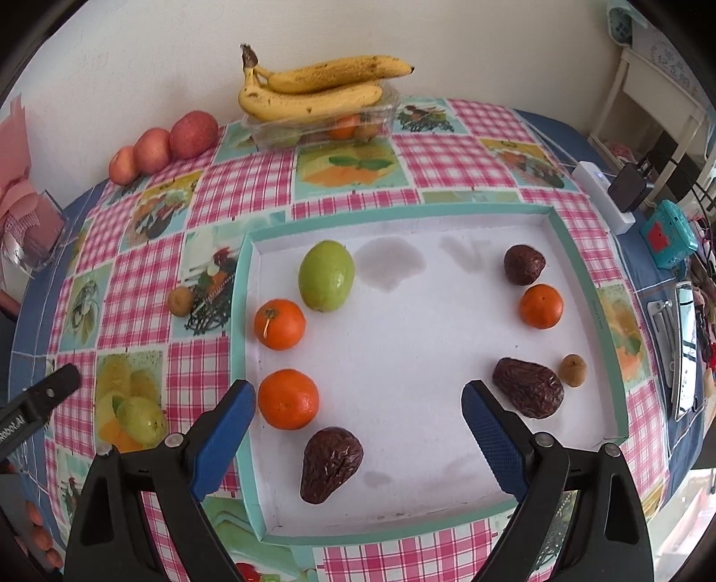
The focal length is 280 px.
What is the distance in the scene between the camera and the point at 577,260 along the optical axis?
19.0cm

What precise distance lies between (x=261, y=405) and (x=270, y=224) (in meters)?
0.166

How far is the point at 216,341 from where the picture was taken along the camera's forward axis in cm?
20.2

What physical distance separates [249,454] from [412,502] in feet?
0.371

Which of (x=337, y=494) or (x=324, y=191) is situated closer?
(x=337, y=494)

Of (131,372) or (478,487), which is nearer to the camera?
(478,487)

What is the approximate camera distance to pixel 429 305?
0.203 meters

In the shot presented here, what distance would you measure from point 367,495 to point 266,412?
0.286ft

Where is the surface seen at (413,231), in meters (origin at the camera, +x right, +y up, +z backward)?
(0.050, 0.066, -0.230)

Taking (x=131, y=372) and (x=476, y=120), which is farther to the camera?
(x=476, y=120)

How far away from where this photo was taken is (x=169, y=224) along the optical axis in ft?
0.833

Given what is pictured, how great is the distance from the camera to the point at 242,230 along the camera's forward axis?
0.242 metres

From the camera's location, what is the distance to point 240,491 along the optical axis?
155 mm

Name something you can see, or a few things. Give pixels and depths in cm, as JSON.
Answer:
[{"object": "worktop", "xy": [449, 134], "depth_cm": 30.5}]

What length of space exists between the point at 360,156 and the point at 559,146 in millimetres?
335

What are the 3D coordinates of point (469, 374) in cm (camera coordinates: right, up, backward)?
(8.0, -4.8, -18.1)

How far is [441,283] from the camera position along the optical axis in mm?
210

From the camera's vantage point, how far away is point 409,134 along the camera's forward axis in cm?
30.3
